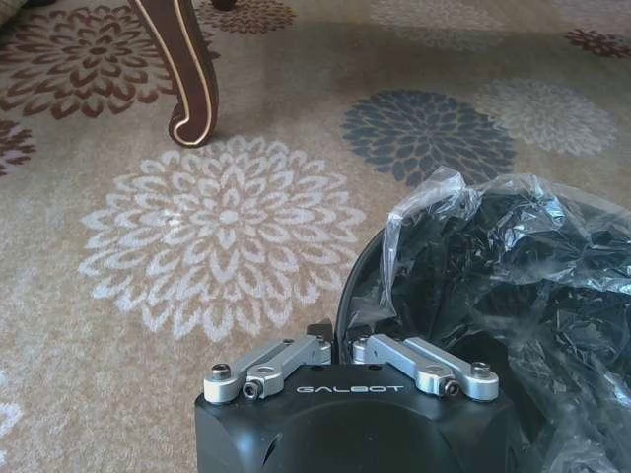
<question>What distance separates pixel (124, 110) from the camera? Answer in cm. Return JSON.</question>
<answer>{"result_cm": 82.1}</answer>
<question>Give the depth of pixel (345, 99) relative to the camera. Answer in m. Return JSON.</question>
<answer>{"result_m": 0.916}</answer>
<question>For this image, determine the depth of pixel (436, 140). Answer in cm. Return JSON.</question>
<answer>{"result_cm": 83.8}</answer>
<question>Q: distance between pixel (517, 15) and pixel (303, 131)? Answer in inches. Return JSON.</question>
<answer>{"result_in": 42.4}</answer>
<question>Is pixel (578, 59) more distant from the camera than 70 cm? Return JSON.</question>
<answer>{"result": true}</answer>
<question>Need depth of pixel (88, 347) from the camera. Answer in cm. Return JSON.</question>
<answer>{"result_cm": 49.0}</answer>
